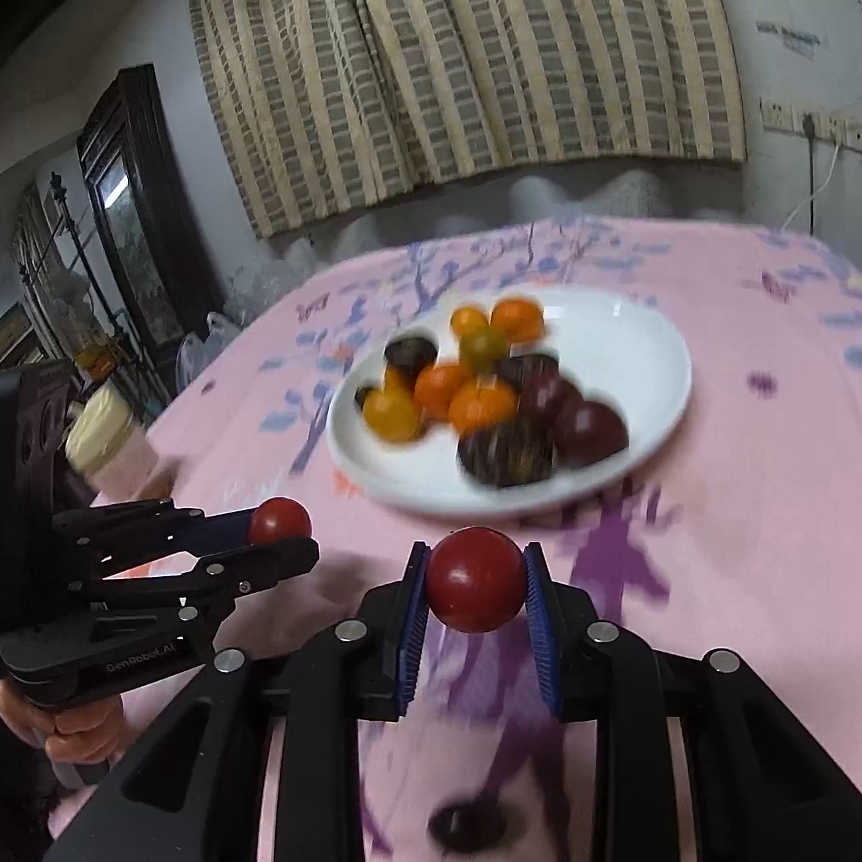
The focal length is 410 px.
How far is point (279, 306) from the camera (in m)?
0.607
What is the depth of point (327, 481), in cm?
27.3
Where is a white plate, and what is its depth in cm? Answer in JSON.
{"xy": [624, 354], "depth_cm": 28.5}
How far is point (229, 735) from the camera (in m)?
0.047
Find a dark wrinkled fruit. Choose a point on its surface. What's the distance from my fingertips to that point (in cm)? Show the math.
Where the fingertips would meet: at (481, 564), depth ≈ 12.9 cm
Dark wrinkled fruit: at (510, 453), depth ≈ 19.5 cm
Forward = object depth - fingertip depth = 19.5 - 12.9 = 6.6 cm
Right of the fingertips ≈ 1.4 cm
Down from the fingertips ≈ -3.6 cm
Total distance = √(forward² + right² + down²) = √(6.6² + 1.4² + (-3.6)²) = 7.6 cm
